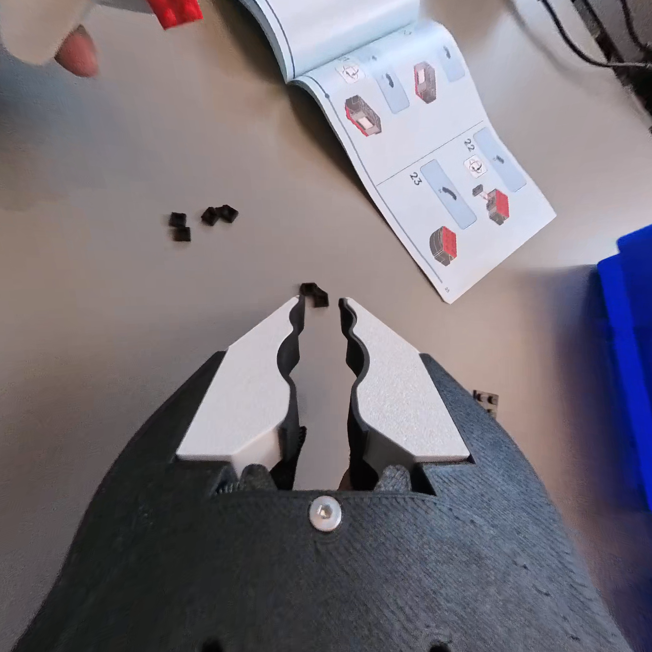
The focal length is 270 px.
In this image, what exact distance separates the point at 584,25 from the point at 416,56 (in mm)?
211

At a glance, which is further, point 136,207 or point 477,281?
point 477,281

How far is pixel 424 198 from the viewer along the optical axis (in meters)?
0.199

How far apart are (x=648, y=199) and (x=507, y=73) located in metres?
0.167

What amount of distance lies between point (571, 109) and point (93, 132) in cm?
37.0

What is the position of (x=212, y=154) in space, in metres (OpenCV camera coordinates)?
(-0.073, -0.110, 0.176)

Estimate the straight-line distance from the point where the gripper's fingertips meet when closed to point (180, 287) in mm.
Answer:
86

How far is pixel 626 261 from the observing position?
0.185 metres

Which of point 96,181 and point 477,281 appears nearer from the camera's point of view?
point 96,181

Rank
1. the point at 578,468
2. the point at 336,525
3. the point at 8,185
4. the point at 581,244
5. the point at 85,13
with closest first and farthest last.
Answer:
the point at 336,525 → the point at 85,13 → the point at 8,185 → the point at 578,468 → the point at 581,244

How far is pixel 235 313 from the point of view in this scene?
0.545 ft

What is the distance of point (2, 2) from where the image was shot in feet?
0.368

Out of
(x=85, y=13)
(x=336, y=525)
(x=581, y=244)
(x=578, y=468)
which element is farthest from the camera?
(x=581, y=244)

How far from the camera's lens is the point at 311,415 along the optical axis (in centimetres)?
16.6

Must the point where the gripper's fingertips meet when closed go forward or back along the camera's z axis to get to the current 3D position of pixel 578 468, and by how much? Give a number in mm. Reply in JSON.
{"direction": "forward", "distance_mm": 41}

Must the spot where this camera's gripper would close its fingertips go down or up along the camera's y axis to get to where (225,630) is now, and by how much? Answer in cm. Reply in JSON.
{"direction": "down", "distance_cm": 5.7}

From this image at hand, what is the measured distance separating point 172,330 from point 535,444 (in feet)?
0.819

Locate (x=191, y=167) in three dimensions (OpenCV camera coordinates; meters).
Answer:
(-0.085, -0.100, 0.172)

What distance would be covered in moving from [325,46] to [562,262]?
237mm

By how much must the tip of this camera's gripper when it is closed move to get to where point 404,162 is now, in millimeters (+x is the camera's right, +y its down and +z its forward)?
(58, -103, 44)

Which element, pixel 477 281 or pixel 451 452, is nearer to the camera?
pixel 451 452

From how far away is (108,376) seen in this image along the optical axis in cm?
14.9

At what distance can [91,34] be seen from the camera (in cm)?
17.1

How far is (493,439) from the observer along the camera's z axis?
69 mm

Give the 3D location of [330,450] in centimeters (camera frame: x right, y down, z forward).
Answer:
(0.3, 7.6, 16.6)

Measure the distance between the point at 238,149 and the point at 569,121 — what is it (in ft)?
0.923

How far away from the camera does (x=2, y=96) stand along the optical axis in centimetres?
15.7
